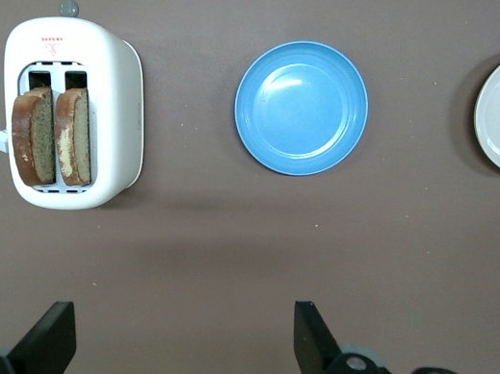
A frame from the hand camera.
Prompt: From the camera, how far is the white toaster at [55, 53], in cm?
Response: roughly 40.8cm

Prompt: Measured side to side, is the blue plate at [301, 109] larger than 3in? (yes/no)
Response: yes

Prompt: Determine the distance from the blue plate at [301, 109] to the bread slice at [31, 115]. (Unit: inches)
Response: roughly 14.7in

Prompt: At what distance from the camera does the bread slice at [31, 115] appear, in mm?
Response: roughly 373mm

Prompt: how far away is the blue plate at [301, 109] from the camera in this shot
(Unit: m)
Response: roughly 0.565m

